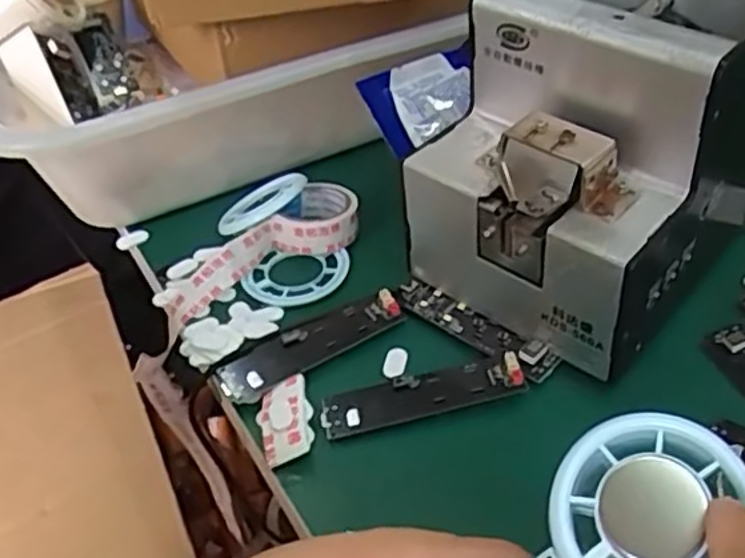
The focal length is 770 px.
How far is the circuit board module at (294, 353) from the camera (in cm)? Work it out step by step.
Opposite edges: (218, 395), (394, 297)
True span ~ 9.9 cm
Span in the image = sqrt((394 - 218)**2 + (395 - 297)**2) = 201 px
Distance from the camera = focal length * true span / span in the image = 770 * 9.9 / 201 = 37.9 cm
